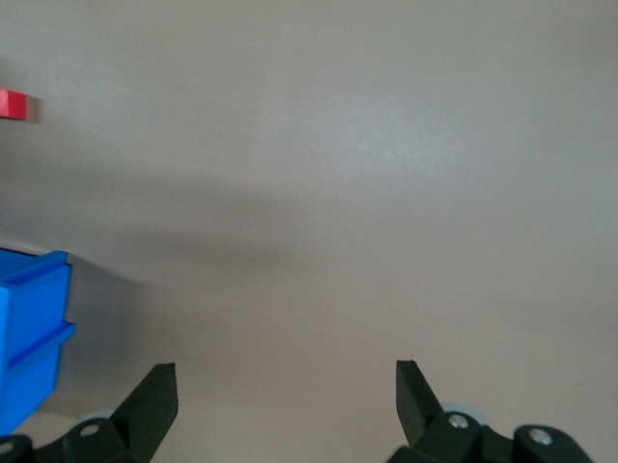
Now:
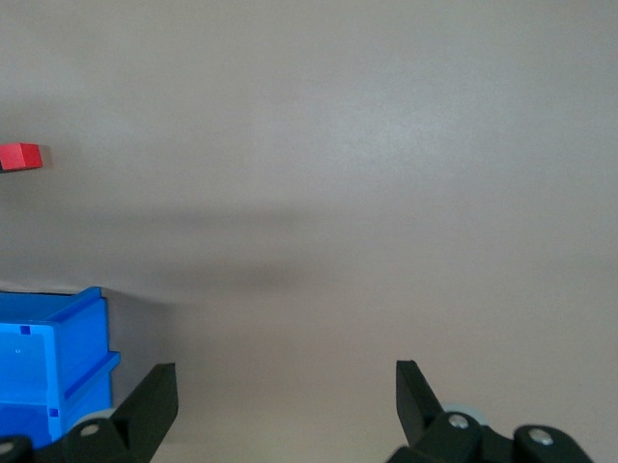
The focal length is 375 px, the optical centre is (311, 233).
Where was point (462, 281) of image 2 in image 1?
[439, 309]
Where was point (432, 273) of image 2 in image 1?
[412, 296]
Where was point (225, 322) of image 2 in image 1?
[194, 311]
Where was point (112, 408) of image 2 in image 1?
[56, 381]
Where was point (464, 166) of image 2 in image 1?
[464, 197]
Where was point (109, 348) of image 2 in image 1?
[65, 319]
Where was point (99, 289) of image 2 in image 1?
[65, 255]
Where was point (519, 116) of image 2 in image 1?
[524, 158]
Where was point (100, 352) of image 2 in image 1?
[54, 322]
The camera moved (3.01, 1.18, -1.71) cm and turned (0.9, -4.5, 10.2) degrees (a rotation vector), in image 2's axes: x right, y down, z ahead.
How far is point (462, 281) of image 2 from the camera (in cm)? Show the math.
Match in image 1: (439, 309)
Lens distortion: small
Without the rotation = (439, 309) rotated by (-0.9, 4.5, -10.2) degrees = (486, 290)
Parallax in x = 486 - 462 = 24 px
Pixels from centre = 486 - 311 = 175 px
Depth = (focal length * move right - pixels from centre * move ahead) / parallax = (375 * 3.01 - 175 * (-1.71)) / 24 = (1128.75 - (-299.25)) / 24 = 1428 / 24 = 59.5 cm
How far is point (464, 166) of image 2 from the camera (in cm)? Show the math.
Match in image 1: (464, 197)
Lens distortion: small
Without the rotation = (464, 197) rotated by (-0.9, 4.5, -10.2) degrees = (490, 172)
Parallax in x = 490 - 464 = 26 px
Pixels from centre = 490 - 311 = 179 px
Depth = (focal length * move right - pixels from centre * move ahead) / parallax = (375 * 3.01 - 179 * (-1.71)) / 26 = (1128.75 - (-306.09)) / 26 = 1434.84 / 26 = 55.2 cm
